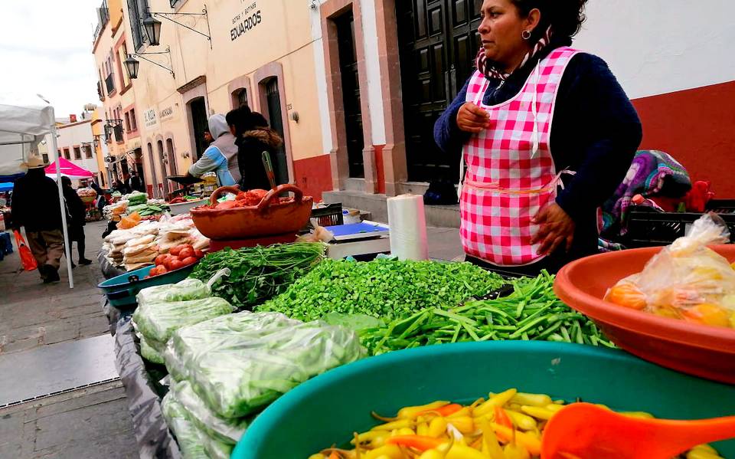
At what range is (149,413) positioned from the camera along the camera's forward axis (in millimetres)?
1529

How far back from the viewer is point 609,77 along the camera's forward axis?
1.73 meters

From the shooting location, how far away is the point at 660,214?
93.9 inches

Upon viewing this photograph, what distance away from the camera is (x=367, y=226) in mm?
3178

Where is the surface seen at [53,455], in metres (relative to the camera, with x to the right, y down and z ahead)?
(-1.91, 1.37, 3.08)

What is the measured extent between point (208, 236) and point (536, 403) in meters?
2.12

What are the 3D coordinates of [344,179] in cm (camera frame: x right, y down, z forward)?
(-46, -101, 1023)

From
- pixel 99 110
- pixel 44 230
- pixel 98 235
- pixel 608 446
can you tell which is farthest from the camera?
pixel 99 110

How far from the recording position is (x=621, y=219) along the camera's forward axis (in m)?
3.36

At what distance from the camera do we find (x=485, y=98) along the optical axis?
1999 millimetres

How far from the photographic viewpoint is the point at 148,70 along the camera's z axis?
23156mm

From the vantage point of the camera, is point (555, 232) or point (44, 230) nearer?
point (555, 232)

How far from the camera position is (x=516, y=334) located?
121 cm

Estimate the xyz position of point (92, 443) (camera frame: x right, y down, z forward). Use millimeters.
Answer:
(-1741, 1351, 3197)

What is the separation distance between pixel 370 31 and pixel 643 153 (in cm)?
608

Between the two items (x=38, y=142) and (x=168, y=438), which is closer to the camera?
(x=168, y=438)

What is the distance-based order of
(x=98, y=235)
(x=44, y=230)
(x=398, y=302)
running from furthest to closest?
(x=98, y=235) → (x=44, y=230) → (x=398, y=302)

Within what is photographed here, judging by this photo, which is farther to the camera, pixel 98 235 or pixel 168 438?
pixel 98 235

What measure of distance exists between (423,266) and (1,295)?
8924 millimetres

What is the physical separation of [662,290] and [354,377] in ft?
1.94

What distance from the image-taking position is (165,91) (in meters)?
21.3

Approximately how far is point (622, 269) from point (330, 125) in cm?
950

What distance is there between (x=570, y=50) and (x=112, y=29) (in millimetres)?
32030
